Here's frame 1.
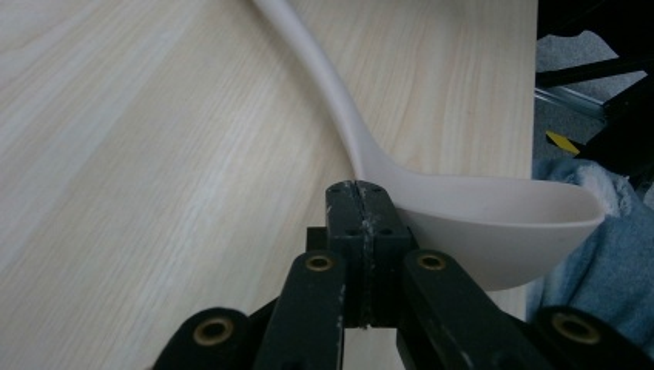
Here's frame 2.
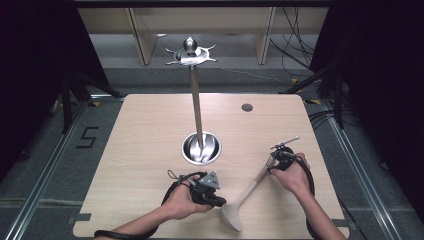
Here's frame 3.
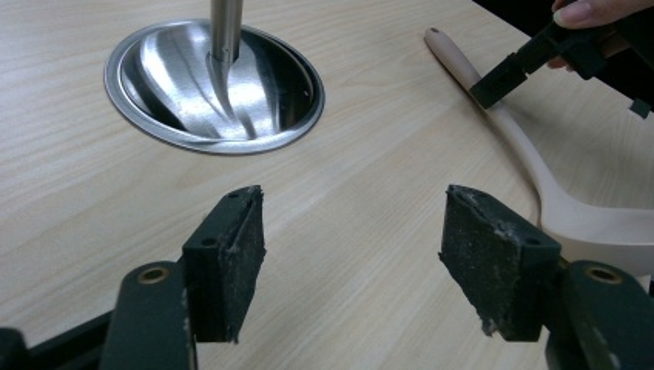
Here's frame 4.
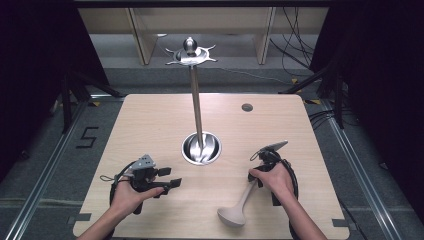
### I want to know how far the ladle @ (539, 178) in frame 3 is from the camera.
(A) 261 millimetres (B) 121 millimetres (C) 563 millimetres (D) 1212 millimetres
(A) 261 millimetres

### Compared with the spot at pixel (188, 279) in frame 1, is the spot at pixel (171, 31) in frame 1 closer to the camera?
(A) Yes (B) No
(B) No

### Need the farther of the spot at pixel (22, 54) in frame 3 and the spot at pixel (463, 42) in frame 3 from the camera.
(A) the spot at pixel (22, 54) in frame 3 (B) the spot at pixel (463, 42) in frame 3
(B) the spot at pixel (463, 42) in frame 3

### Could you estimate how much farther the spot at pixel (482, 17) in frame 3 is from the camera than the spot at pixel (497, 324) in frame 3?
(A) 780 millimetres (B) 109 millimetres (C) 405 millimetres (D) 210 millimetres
(C) 405 millimetres

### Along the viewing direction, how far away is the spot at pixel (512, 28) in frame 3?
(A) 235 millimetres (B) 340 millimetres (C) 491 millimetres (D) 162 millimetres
(C) 491 millimetres

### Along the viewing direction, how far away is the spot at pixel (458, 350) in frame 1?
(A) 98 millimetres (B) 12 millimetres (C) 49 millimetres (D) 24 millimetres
(C) 49 millimetres

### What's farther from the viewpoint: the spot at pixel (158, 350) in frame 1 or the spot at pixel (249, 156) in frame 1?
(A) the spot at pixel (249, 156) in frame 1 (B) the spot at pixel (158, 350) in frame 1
(A) the spot at pixel (249, 156) in frame 1

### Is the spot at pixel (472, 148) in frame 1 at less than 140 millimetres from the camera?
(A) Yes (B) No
(B) No

